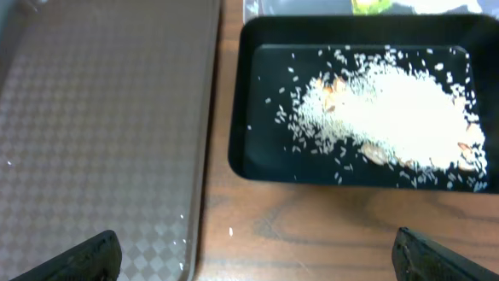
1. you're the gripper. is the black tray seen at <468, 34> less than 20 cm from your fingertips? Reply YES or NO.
NO
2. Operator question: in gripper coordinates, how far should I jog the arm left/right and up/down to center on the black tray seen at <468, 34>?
23.6 cm right, then 6.4 cm up
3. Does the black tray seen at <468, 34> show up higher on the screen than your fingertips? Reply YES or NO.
YES
